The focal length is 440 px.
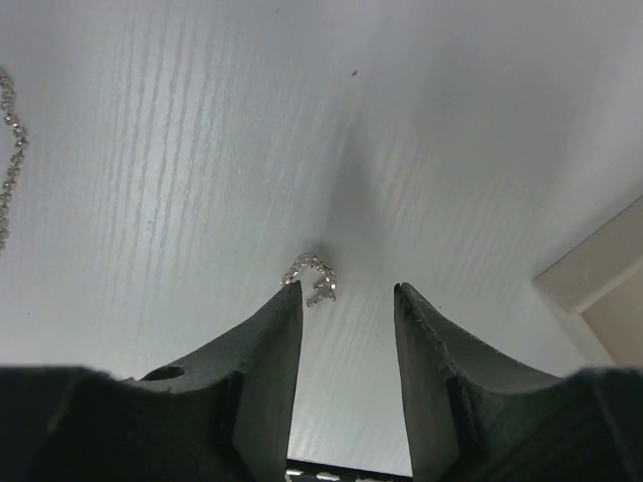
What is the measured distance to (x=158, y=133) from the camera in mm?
159

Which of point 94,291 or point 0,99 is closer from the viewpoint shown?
point 0,99

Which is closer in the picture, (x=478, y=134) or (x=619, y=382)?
(x=619, y=382)

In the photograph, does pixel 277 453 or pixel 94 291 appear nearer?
pixel 277 453

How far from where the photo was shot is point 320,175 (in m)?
0.17

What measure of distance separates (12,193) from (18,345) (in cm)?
6.3

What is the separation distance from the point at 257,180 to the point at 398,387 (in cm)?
11.1

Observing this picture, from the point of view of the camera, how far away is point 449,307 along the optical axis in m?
0.18

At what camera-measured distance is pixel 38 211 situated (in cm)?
16.6

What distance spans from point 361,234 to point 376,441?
4.04 inches

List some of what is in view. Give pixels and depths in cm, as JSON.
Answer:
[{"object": "flat beige tray", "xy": [631, 241], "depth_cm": 15.9}]

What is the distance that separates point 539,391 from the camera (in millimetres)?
40

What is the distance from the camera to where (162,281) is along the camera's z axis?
0.576ft

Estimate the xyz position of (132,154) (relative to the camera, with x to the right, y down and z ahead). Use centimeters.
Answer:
(-6.8, -3.1, 16.1)

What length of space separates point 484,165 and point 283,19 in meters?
0.09

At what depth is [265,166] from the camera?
0.16 meters

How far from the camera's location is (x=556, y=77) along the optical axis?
0.515ft

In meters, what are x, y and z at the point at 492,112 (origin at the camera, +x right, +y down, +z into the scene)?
(0.065, -0.049, 0.160)
